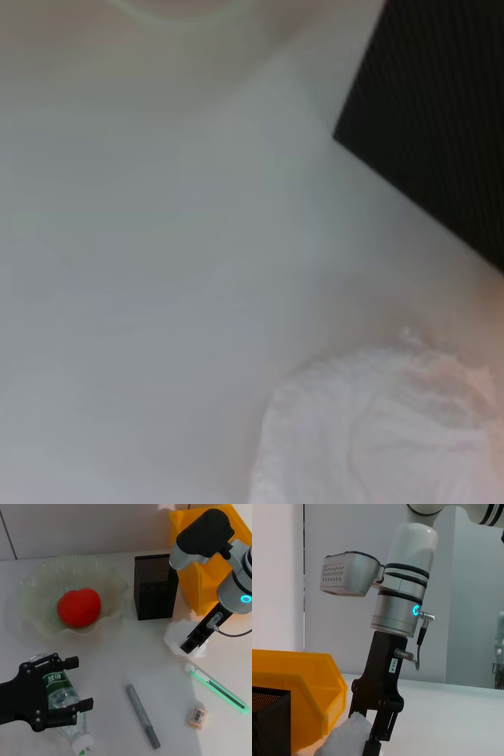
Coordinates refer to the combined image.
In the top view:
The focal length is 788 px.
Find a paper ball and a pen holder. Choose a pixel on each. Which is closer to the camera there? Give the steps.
Paper ball: pixel (375, 433), depth ≈ 23.0 cm
Pen holder: pixel (491, 72), depth ≈ 17.1 cm
Depths: 17.1 < 23.0
Answer: pen holder
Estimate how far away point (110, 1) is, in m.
0.27
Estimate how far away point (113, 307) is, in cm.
24.2
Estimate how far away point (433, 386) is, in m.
0.23
